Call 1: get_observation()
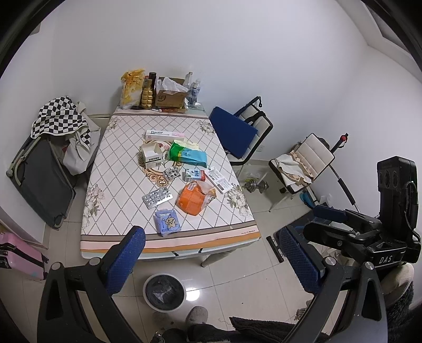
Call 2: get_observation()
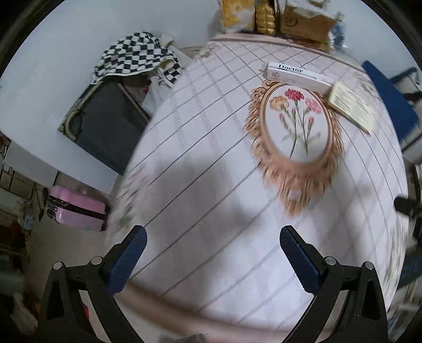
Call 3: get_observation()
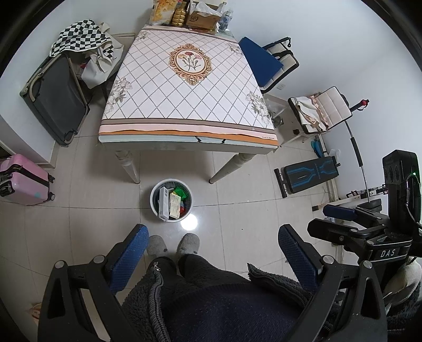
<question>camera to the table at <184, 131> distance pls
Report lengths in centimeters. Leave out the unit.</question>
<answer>50.4</answer>
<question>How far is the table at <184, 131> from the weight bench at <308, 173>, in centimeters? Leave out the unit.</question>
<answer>151.3</answer>
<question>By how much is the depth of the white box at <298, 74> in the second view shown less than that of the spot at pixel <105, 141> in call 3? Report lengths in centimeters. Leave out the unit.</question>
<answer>13.3</answer>
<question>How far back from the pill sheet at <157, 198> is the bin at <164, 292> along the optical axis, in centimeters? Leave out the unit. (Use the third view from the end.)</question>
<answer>27.5</answer>
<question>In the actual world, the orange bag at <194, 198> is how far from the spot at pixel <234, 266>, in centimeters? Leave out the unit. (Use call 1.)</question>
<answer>90.7</answer>
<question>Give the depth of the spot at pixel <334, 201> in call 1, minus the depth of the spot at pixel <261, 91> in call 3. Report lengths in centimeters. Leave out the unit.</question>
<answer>47.1</answer>
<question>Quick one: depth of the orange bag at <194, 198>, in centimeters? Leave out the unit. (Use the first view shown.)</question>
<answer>57.8</answer>
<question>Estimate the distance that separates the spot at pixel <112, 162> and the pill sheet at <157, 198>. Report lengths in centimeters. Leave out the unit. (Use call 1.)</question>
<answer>28.6</answer>
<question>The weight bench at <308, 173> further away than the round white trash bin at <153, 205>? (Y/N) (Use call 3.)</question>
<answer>Y.</answer>
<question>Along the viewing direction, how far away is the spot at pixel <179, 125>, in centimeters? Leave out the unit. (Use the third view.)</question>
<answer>50.4</answer>
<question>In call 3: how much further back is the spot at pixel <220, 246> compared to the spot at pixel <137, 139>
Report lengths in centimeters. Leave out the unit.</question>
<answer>69.2</answer>
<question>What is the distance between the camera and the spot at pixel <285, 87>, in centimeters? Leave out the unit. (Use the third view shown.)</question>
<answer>164.2</answer>
